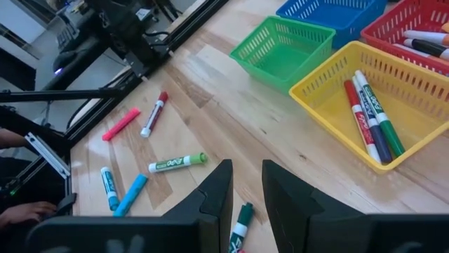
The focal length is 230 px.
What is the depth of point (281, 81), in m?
0.325
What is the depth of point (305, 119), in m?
0.341
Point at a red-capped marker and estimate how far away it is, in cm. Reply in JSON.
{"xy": [147, 129], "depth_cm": 50.3}
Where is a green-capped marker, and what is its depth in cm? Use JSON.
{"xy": [386, 124], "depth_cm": 26.3}
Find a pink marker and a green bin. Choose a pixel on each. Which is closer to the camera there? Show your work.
Pink marker: pixel (131, 114), depth ≈ 57.7 cm
Green bin: pixel (285, 48), depth ≈ 44.0 cm
Comparison: 44.0 < 57.7
Closer to the camera: green bin
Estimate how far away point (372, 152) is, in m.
0.260
